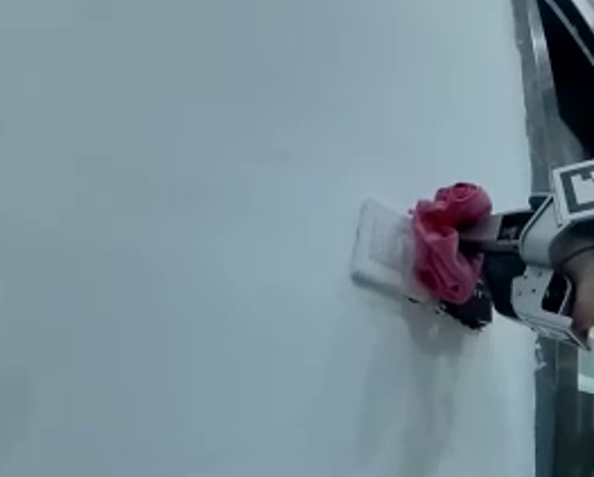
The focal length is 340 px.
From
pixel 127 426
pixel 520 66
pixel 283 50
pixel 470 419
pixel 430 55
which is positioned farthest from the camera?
pixel 520 66

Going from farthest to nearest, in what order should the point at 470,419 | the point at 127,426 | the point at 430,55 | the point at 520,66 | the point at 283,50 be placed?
the point at 520,66, the point at 430,55, the point at 283,50, the point at 470,419, the point at 127,426

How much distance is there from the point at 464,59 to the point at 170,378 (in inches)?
24.41

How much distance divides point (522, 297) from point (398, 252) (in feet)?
0.428

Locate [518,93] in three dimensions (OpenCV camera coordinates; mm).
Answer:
(411, -325, 607)

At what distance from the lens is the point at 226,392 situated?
0.232 m

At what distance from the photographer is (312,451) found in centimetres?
23.2

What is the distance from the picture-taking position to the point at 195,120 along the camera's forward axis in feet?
0.999

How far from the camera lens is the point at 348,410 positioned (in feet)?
0.836

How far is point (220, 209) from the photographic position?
285mm

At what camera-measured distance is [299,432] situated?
23.6 centimetres

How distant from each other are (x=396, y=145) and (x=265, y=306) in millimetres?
237

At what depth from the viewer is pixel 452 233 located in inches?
12.39

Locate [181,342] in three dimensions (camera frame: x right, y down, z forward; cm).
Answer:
(-8.1, 6.6, 23.7)

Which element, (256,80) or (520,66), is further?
(520,66)

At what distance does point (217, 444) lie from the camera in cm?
21.6

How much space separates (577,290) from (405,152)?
247 mm

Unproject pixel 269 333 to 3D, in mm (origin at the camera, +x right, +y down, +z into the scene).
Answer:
(-22, 69, 260)

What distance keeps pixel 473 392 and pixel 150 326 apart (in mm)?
311

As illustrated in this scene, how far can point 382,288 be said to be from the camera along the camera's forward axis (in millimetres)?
312

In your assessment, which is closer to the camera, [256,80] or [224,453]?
[224,453]

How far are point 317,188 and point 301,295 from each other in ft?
0.329

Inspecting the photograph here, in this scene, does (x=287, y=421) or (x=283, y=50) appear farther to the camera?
(x=283, y=50)
